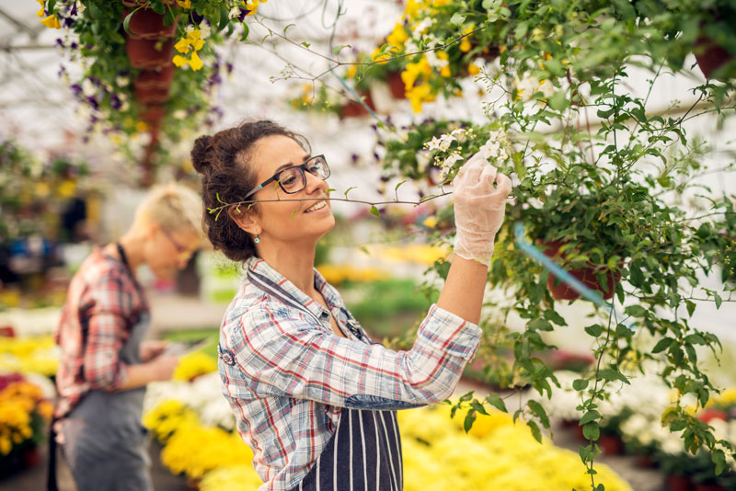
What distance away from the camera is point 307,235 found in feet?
3.53

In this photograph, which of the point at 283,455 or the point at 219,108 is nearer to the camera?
the point at 283,455

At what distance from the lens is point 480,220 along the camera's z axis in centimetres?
82

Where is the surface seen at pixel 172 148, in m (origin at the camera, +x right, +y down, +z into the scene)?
(-1.71, -0.85, 4.59)

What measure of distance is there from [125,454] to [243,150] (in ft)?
4.59

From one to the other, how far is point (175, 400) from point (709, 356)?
3664 millimetres

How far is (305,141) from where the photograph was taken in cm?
126

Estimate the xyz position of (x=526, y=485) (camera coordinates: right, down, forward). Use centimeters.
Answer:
(56, 85, 186)

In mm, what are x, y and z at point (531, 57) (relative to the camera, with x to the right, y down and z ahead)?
(265, -306, 854)

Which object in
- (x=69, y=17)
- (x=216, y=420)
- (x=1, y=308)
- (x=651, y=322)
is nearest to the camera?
(x=651, y=322)

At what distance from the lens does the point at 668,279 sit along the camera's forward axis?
0.98 meters

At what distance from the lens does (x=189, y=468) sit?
8.35ft

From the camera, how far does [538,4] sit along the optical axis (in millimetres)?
900

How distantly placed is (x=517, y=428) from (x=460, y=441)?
40 cm

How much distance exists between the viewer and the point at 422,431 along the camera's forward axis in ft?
8.98

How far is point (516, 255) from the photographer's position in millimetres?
1115

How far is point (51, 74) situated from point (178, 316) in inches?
165

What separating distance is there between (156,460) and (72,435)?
142 cm

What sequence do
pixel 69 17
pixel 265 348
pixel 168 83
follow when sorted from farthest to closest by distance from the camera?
pixel 168 83 > pixel 69 17 > pixel 265 348

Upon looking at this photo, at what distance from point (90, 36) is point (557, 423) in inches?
161

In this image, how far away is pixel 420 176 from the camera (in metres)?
1.54

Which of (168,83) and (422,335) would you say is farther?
(168,83)

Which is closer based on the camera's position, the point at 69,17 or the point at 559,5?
the point at 559,5
